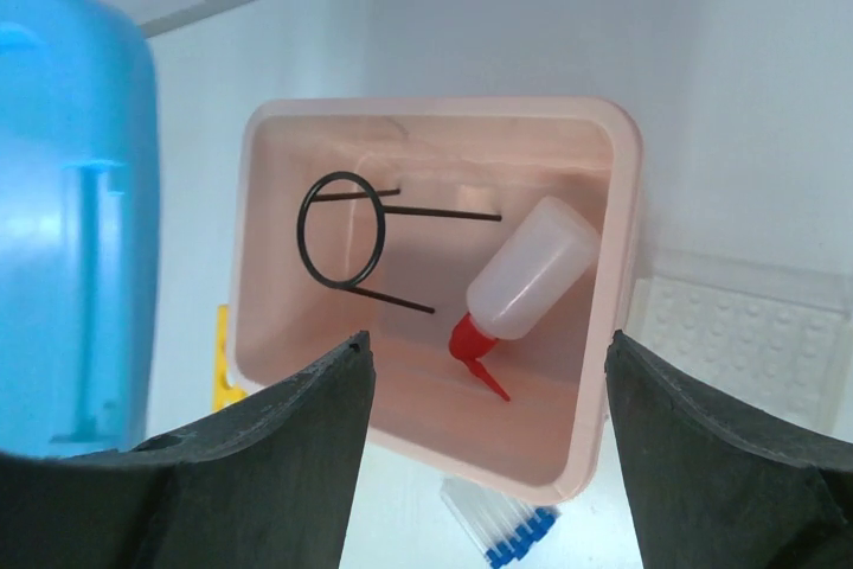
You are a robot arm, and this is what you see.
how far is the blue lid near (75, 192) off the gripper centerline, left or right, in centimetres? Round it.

left: 14

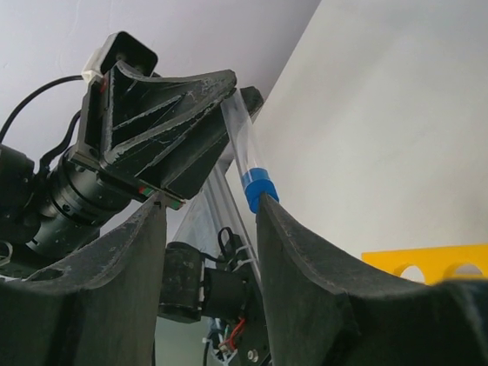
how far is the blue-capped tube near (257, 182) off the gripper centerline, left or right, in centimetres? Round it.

right: 2

